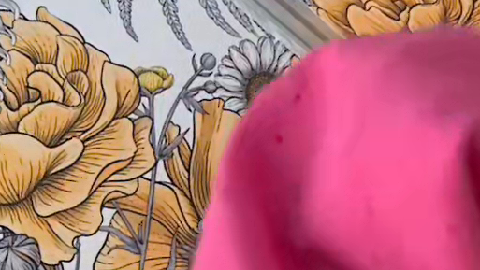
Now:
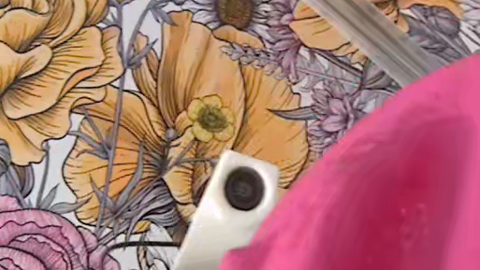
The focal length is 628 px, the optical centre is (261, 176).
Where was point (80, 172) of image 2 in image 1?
[112, 269]
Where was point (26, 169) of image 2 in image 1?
[57, 268]
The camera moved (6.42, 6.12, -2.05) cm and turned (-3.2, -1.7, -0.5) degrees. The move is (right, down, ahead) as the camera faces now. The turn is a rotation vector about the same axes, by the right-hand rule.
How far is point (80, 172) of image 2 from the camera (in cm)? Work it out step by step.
Same point in image 1: (112, 269)
Lens distortion: small, but non-square pixels can throw off triangulation
Estimated depth ≈ 72.3 cm
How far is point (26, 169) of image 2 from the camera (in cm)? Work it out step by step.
Same point in image 1: (57, 268)
Lens distortion: small, but non-square pixels can throw off triangulation
Estimated depth ≈ 70.6 cm
